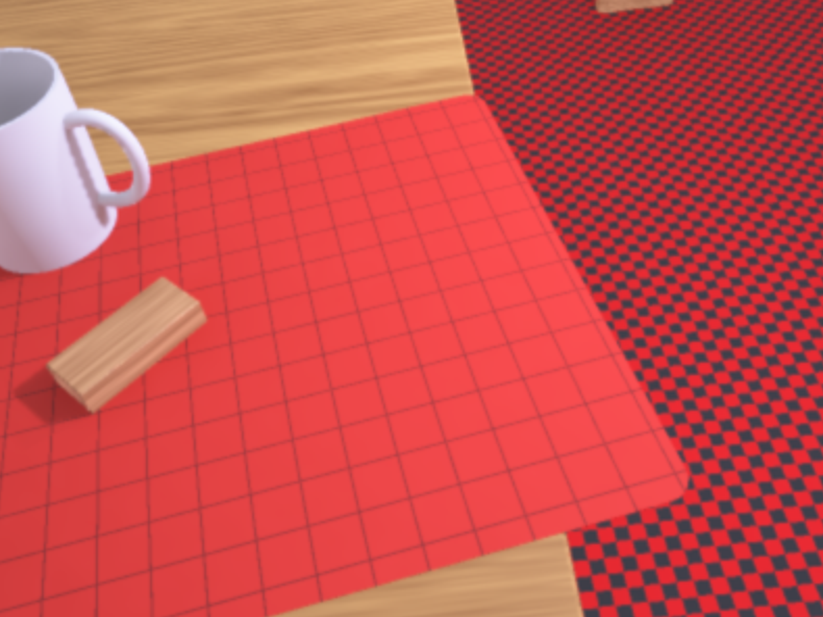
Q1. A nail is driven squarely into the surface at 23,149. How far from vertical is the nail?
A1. 89°

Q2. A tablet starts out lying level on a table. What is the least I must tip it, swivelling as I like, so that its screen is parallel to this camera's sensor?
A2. 41°

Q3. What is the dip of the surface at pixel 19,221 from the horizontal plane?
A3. 87°

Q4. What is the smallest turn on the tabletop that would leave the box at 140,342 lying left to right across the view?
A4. 49°

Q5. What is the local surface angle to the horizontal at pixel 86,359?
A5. 0°

